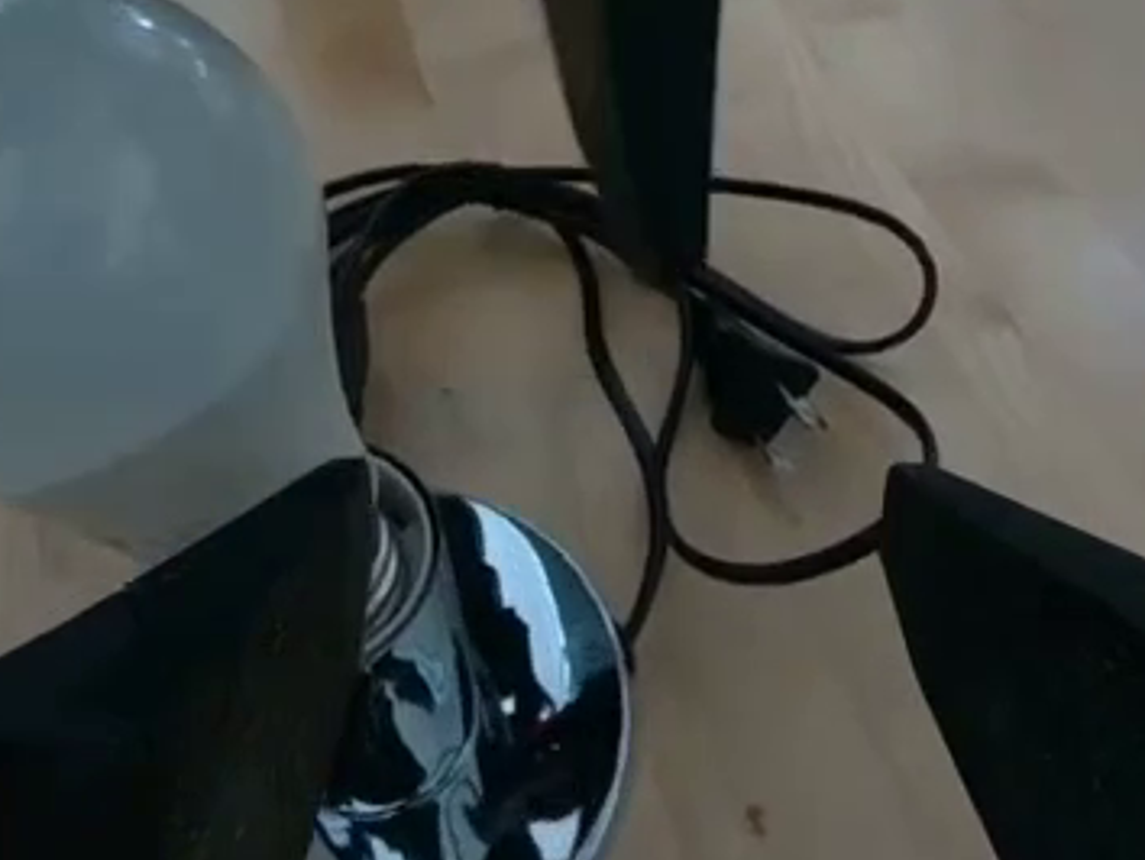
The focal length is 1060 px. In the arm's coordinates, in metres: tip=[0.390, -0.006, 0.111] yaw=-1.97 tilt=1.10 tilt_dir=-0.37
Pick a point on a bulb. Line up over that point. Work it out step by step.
Bulb: pixel (37, 195)
Going straight down, the gripper lands at: (620, 832)
Gap right in the picture ≈ -0.053 m
Gap up in the picture ≈ 0.010 m
Picture right, in the arm's axes = (cos(yaw), sin(yaw)) = (cos(-1.97), sin(-1.97)) = (-0.389, -0.921)
Picture up, in the arm's axes = (-sin(yaw), cos(yaw)) = (0.921, -0.389)
Move = gap right × picture right + gap up × picture up = -0.053 × (-0.389, -0.921) + 0.010 × (0.921, -0.389) = (0.030, 0.045) m
New position = tip + move = (0.390, -0.006) + (0.030, 0.045) = (0.420, 0.039) m
Distance to move = √(0.030² + 0.045²) = 0.054 m
Lined up before moving (within 0.02 m)? 0.054 ≥ 0.02, so no
